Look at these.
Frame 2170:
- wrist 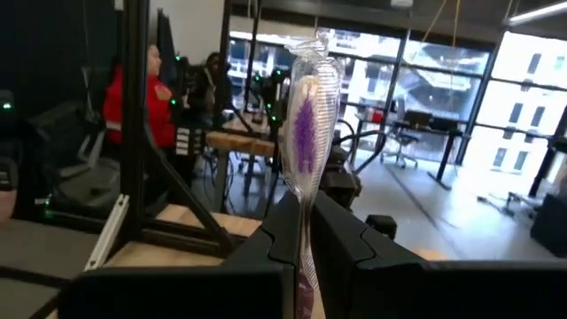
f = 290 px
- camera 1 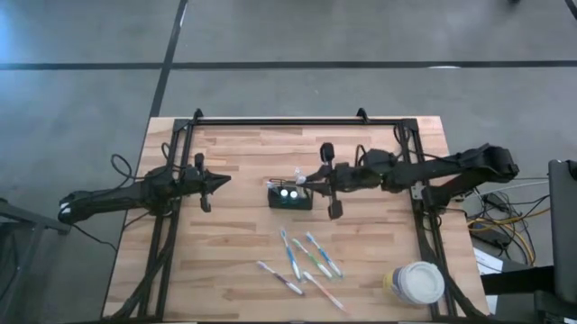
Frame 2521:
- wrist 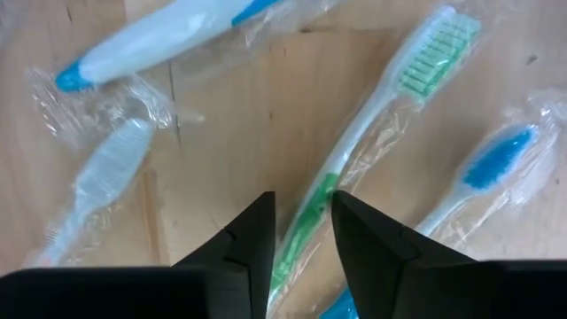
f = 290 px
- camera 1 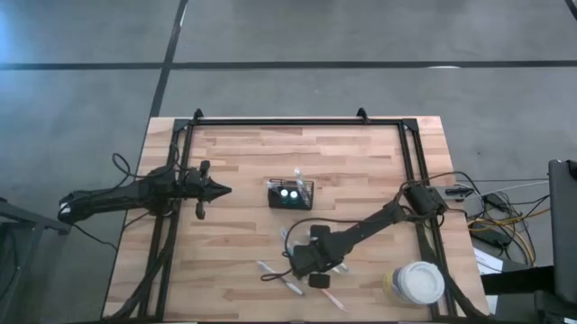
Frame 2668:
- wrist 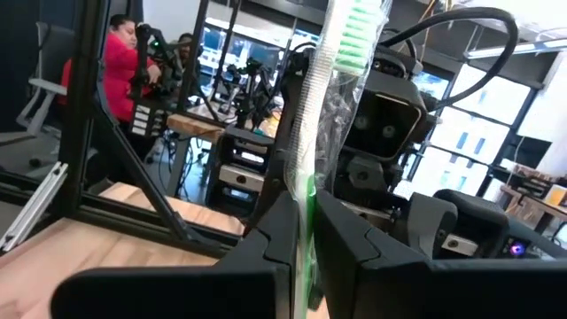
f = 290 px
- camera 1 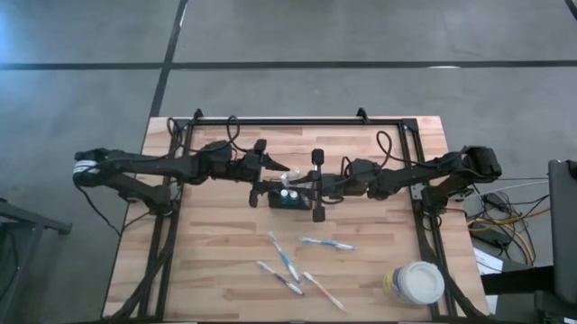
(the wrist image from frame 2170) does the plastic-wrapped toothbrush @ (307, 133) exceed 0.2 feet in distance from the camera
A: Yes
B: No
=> A
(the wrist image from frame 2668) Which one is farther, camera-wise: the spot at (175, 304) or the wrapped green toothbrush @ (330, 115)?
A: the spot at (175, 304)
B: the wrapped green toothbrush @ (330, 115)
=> B
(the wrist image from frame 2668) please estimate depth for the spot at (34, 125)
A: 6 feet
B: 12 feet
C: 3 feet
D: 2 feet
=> A
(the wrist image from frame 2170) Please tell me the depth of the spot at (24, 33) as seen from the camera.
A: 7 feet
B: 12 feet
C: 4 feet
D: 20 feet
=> A
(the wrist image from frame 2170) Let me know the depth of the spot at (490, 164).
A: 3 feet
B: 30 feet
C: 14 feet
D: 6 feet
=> C
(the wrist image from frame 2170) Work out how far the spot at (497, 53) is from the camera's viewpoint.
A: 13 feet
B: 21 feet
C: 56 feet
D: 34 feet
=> A
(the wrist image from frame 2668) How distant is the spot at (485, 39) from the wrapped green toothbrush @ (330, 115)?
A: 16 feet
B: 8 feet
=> A
